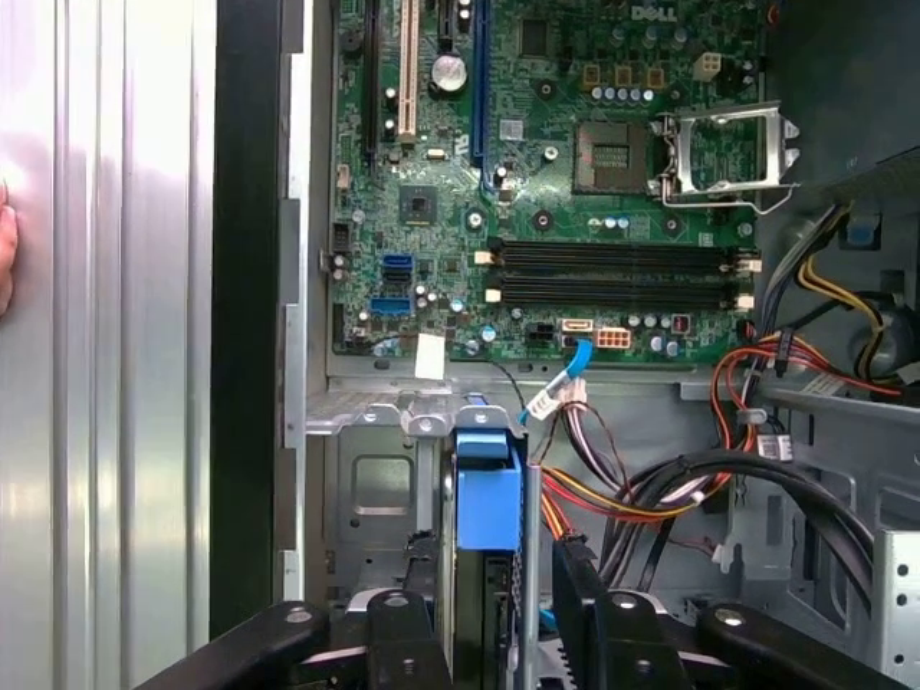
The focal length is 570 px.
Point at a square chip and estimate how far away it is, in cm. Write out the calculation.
Pixel: (611, 166)
Endpoints: (575, 158), (646, 158)
Span in pixels = 646 - 575 = 71 px
True span: about 4.1 cm
Distance from the camera = focal length * true span / span in pixels = 570 * 4.1 / 71 = 32.9 cm
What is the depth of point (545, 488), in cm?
29.7
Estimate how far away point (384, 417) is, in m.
0.188
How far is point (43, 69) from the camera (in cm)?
33.8
